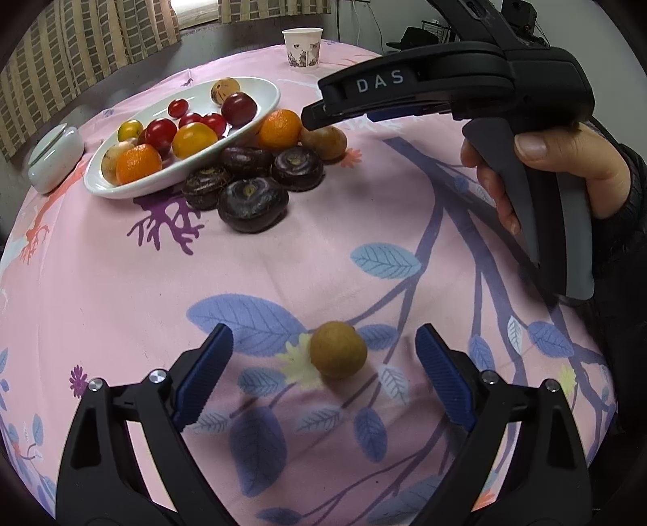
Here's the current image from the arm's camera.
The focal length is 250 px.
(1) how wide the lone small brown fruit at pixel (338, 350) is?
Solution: I'd put it at 2.6 centimetres.
